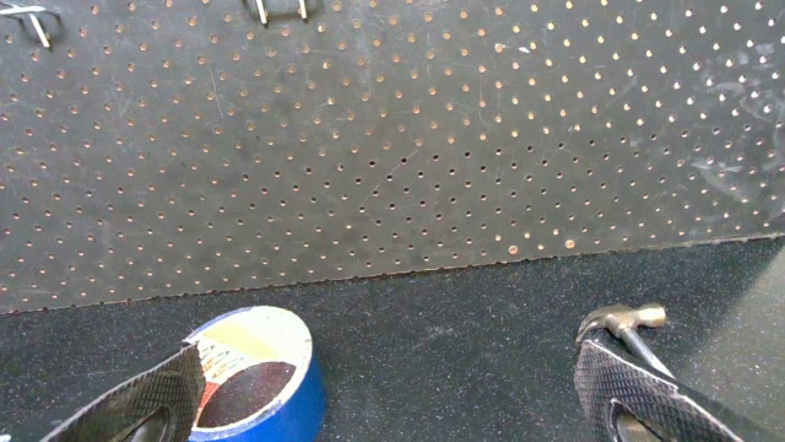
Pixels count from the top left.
pre-approach gripper alignment for the blue tape roll located at [287, 422]: left 0.05 m; down 0.11 m
estimated depth of the small hammer located at [617, 318]: 0.27 m
the small hammer located at [617, 318] offset left or right of the fingertips: right 0.15 m
